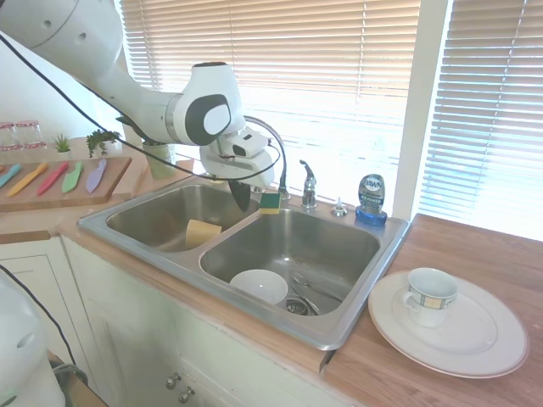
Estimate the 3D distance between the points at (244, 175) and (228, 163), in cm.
4.9
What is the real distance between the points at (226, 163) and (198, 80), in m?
0.203
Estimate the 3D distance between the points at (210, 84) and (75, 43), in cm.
25.2
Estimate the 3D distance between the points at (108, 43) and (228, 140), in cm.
30.5
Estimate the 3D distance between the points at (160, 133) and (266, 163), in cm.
21.9
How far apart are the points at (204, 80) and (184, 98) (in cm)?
5.1
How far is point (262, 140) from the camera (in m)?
0.692
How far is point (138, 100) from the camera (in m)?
0.601
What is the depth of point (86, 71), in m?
0.425
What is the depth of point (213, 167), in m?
0.797
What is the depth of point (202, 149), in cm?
78.3
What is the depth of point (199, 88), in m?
0.595
